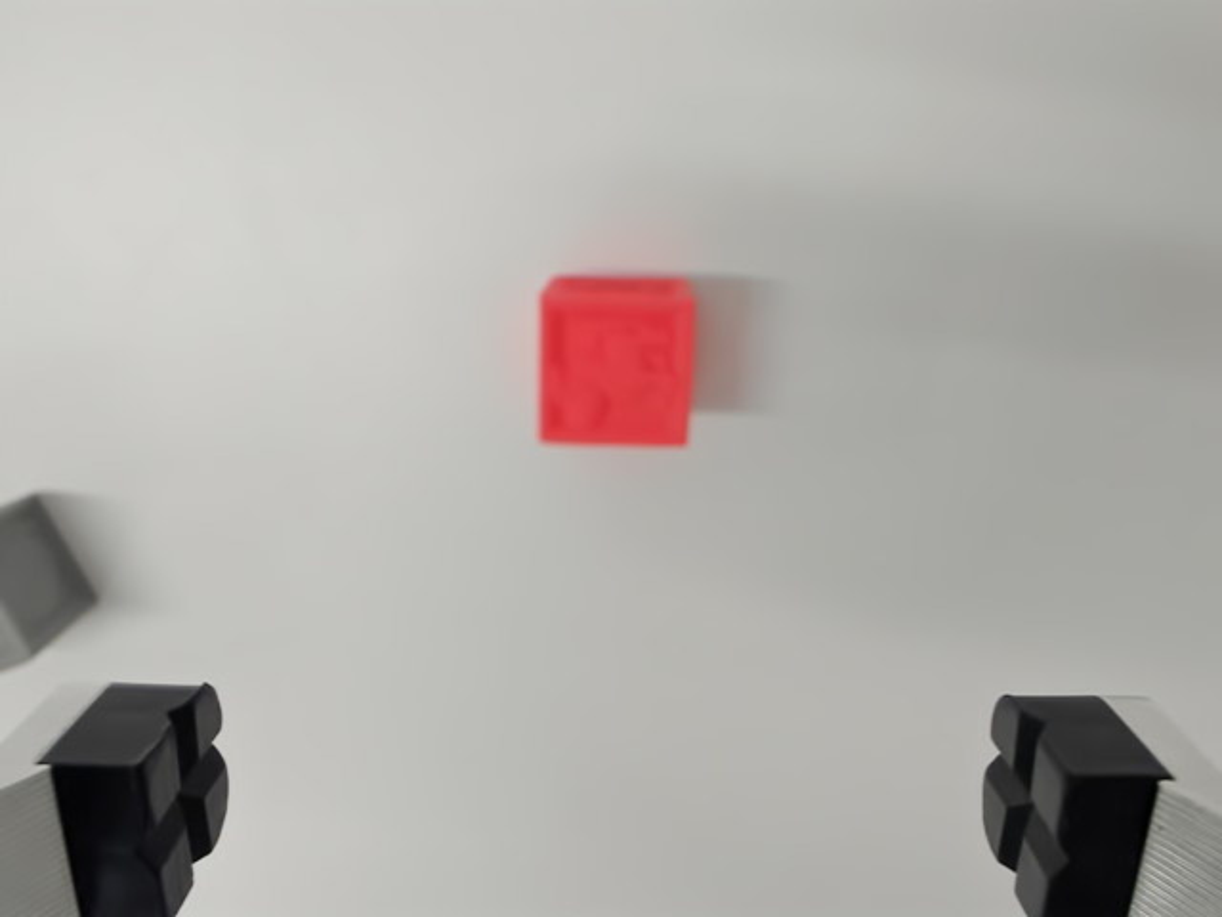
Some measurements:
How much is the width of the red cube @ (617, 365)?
5.2 cm.

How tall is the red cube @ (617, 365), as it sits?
5.2 cm.

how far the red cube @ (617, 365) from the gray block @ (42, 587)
25.2 cm.

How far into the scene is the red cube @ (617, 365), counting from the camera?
33.9 cm.

